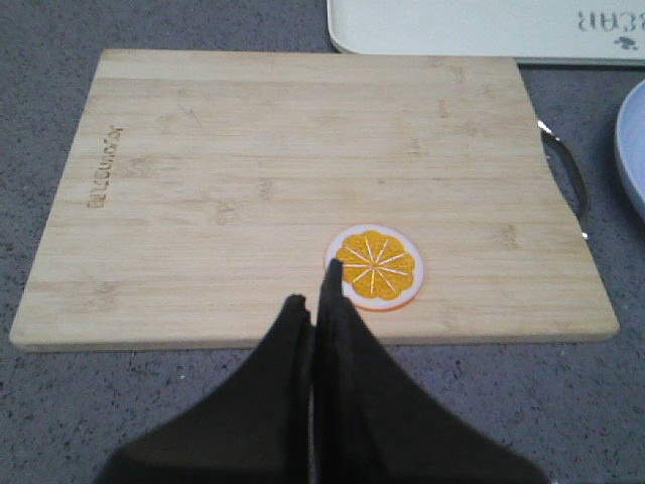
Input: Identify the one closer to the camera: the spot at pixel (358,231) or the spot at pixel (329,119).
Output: Depth-wise, of the spot at pixel (358,231) and the spot at pixel (329,119), the nearer is the spot at pixel (358,231).
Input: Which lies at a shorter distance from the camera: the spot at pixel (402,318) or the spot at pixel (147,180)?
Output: Of the spot at pixel (402,318) and the spot at pixel (147,180), the shallower in depth is the spot at pixel (402,318).
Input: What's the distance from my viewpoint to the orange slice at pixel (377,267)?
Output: In this image, the depth of the orange slice at pixel (377,267) is roughly 28.6 centimeters.
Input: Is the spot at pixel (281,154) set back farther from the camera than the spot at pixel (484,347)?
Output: yes
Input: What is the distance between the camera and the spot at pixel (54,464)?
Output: The estimated depth of the spot at pixel (54,464) from the camera is 23.8 centimeters.
